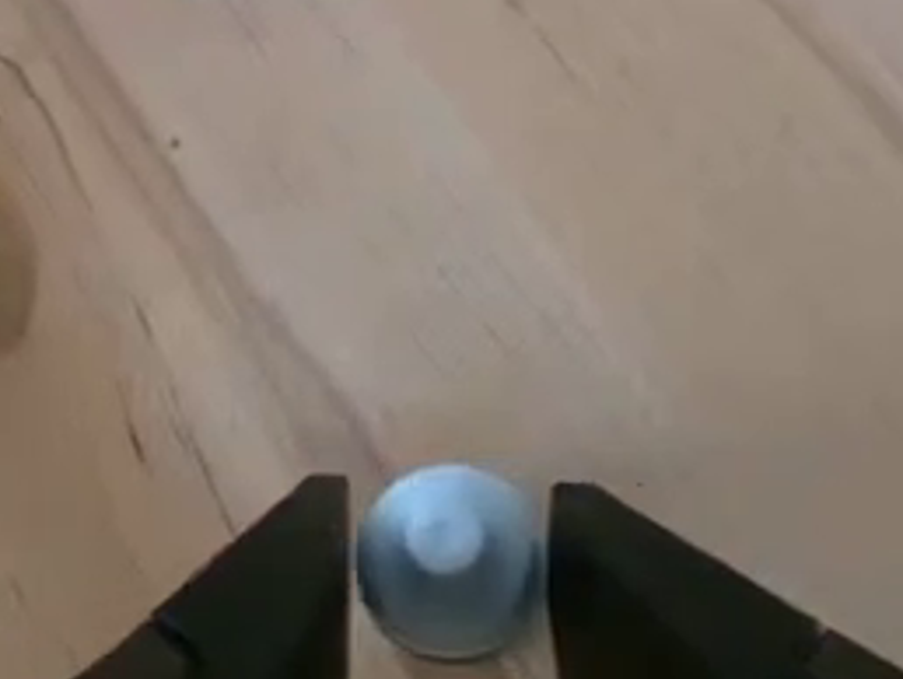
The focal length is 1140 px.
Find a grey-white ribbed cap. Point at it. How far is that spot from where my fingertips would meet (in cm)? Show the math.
Where the fingertips would meet: pixel (471, 541), depth: about 11.0 cm
Grey-white ribbed cap: pixel (453, 526), depth: about 9.8 cm
Ahead = object depth - fingertip depth = 9.8 - 11.0 = -1.2 cm
Right of the fingertips: about -0.3 cm
Down from the fingertips: about -0.3 cm
Straight-line distance = sqrt(ahead^2 + right^2 + down^2) = sqrt((-1.2)^2 + (-0.3)^2 + (-0.3)^2) = 1.3 cm
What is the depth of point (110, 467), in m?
0.14
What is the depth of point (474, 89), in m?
0.15
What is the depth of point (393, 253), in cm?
14.7
